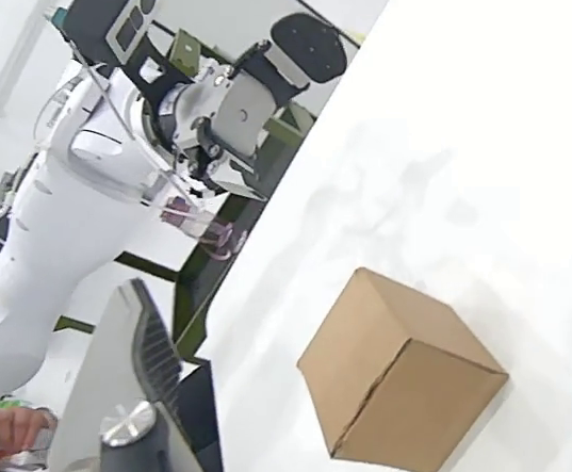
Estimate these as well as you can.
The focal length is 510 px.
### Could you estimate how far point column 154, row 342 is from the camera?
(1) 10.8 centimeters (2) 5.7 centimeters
1

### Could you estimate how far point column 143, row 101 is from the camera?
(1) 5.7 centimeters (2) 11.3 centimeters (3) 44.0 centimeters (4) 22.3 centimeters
3

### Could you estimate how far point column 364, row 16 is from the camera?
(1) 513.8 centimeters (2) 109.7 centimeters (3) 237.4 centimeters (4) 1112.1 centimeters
3

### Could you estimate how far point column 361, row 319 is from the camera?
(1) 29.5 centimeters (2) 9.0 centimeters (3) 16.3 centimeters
1

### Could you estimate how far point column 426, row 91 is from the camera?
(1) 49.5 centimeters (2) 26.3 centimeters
1

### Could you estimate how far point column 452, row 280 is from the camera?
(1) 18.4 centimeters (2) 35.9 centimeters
2

